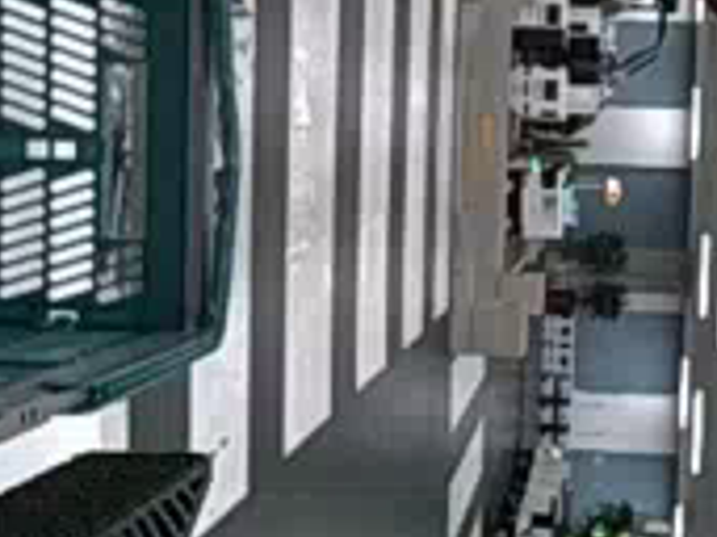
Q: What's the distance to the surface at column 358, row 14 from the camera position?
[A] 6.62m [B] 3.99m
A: B
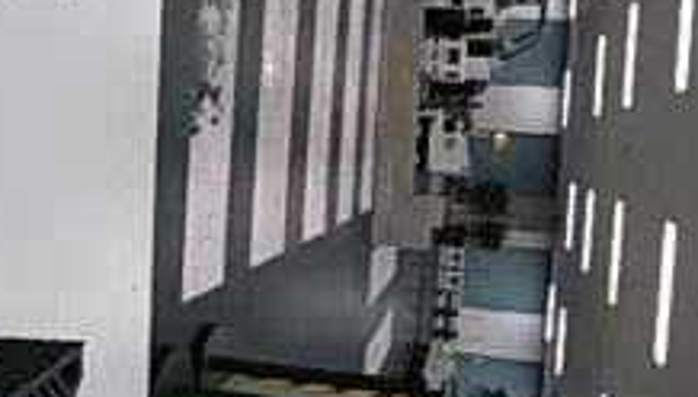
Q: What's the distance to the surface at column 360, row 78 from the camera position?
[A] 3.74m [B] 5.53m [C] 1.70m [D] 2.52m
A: B
